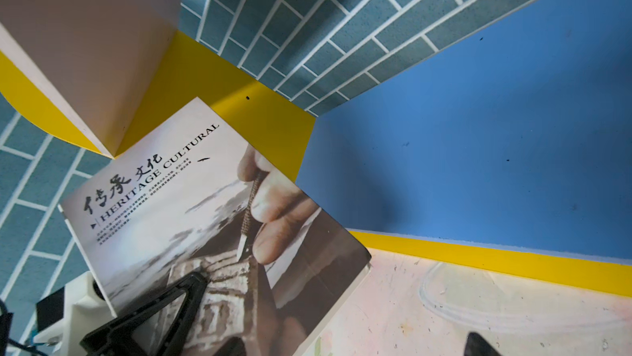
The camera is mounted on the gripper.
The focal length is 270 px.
(1) how far is the white Heritage Cultural book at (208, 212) in front of gripper along the direction its pointing
A rough figure will do.
Solution: Around 14 cm to go.
(2) Which direction, left or right, aligns the end effector with the white Heritage Cultural book?
Solution: Easy: left.
